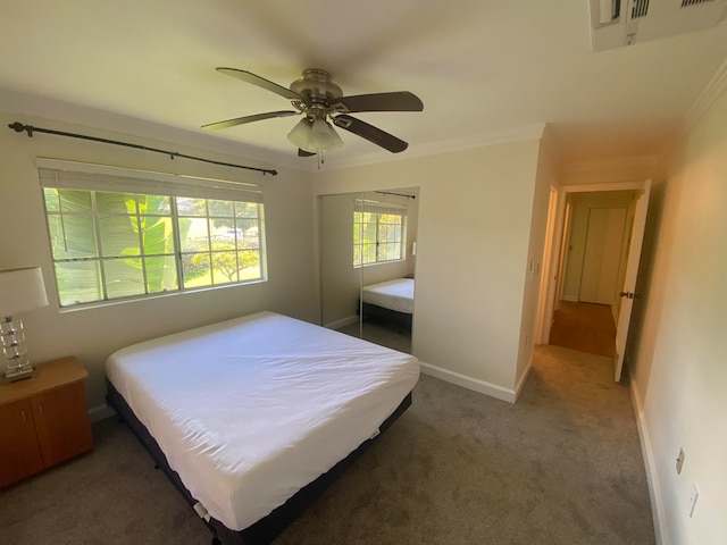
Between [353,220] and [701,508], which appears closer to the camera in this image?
[701,508]

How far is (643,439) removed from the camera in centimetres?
212

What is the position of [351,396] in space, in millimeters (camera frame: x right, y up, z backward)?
(-69, -719, -1689)

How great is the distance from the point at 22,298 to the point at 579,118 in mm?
3825

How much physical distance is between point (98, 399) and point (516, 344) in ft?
11.5

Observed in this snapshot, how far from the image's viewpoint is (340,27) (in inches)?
47.1

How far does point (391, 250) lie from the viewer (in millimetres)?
3520

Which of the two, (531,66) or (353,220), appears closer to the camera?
(531,66)

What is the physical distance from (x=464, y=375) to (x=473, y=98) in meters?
2.39

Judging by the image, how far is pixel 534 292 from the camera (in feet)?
9.88

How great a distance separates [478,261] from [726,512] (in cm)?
194

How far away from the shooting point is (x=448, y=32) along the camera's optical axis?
1.22 metres

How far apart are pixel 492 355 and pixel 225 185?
310 centimetres

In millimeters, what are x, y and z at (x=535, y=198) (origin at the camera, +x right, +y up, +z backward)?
(1402, 606, -2381)

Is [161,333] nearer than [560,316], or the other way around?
[161,333]

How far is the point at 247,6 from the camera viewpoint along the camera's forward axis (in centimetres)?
109

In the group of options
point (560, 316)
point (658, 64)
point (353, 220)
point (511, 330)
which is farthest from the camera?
point (560, 316)

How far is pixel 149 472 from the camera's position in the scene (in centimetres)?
187

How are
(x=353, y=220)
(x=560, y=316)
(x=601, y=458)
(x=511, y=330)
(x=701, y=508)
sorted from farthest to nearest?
1. (x=560, y=316)
2. (x=353, y=220)
3. (x=511, y=330)
4. (x=601, y=458)
5. (x=701, y=508)

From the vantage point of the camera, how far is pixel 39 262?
2.05 m

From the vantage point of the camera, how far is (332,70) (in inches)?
60.0

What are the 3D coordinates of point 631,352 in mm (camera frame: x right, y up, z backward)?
(3020, -904, -3299)

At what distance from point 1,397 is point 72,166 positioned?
1556 millimetres
